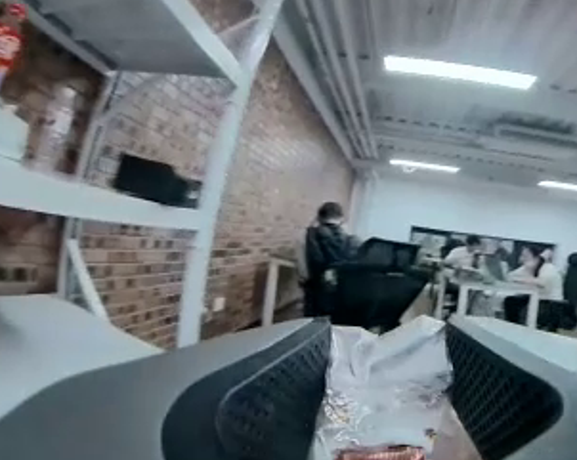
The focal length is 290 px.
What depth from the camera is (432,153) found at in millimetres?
4544

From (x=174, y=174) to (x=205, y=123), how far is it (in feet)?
3.919

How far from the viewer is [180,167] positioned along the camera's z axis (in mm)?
1614

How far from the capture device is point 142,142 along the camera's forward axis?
1.335 meters

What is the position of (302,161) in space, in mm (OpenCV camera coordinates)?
(143, -785, 3346)

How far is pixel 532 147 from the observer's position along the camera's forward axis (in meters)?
3.149

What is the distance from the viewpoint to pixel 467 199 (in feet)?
15.141

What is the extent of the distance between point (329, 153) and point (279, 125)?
1916 mm

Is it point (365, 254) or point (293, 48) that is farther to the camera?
point (293, 48)

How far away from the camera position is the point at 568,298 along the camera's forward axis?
6.955ft

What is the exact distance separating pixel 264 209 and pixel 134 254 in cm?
138.2

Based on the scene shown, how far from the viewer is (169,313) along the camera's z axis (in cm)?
174.2

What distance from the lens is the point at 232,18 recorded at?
5.179 feet

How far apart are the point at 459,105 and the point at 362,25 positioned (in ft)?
6.570

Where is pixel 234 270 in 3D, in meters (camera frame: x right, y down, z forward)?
(-0.419, 0.308, 2.368)

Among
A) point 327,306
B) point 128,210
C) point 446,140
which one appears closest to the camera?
point 128,210

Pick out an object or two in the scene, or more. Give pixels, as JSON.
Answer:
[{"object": "wrapper", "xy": [381, 396]}]
